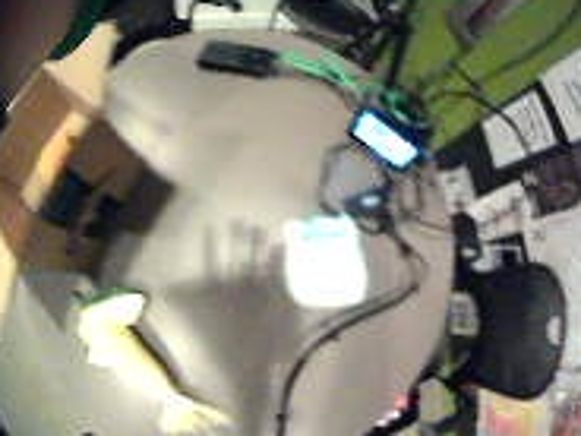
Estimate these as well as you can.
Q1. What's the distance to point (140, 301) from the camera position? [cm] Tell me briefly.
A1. Point (140, 301) has a depth from the camera of 33.2 centimeters.

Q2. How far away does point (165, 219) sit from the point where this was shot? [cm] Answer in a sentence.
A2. Relative to the camera, point (165, 219) sits at a depth of 37.2 centimeters.

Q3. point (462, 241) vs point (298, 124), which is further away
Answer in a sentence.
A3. From the camera's viewpoint, the farther of point (462, 241) and point (298, 124) is point (462, 241).

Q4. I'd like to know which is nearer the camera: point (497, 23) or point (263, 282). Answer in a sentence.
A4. Between point (497, 23) and point (263, 282), the lens is nearest to point (263, 282).

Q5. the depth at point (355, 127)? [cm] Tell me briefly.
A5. The camera's distance to point (355, 127) comes out to 42.0 centimeters.

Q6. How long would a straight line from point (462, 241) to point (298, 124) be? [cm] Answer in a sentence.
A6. The actual distance between point (462, 241) and point (298, 124) is close to 58.6 centimeters.

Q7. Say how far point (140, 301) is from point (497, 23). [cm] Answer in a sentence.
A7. Measured point to point, point (140, 301) and point (497, 23) are 138.9 centimeters apart.

